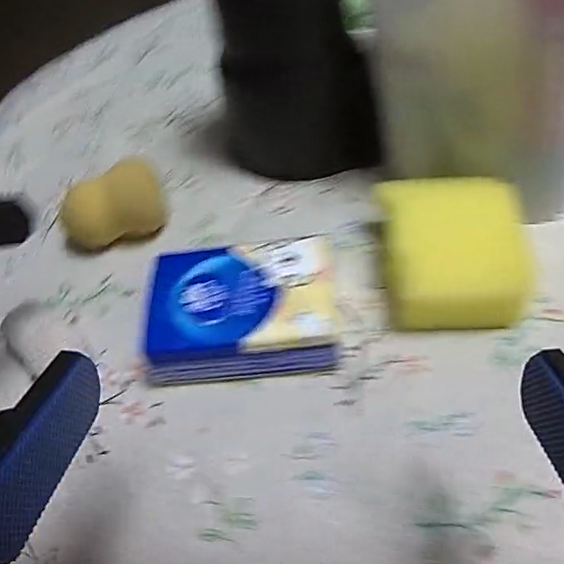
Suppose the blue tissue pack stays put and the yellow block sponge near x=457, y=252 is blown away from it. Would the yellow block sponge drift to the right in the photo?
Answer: yes
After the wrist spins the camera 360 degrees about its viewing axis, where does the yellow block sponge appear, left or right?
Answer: right
